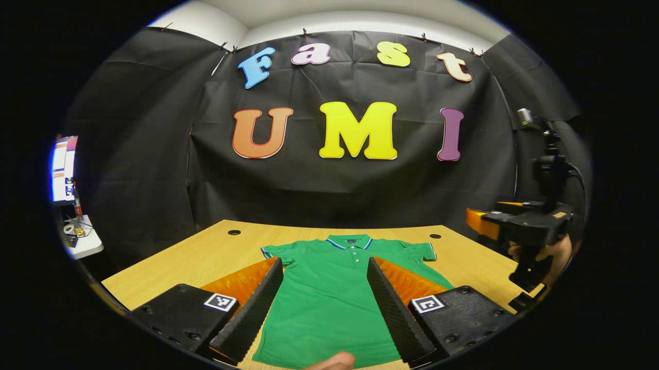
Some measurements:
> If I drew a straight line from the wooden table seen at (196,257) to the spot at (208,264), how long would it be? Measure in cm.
6.5
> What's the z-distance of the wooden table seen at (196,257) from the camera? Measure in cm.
33.9
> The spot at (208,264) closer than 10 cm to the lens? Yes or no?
No.
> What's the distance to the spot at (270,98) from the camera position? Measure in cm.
70.3
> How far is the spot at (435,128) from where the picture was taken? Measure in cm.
61.5
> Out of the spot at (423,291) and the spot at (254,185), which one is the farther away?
spot at (254,185)
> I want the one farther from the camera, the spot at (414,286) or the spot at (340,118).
spot at (340,118)
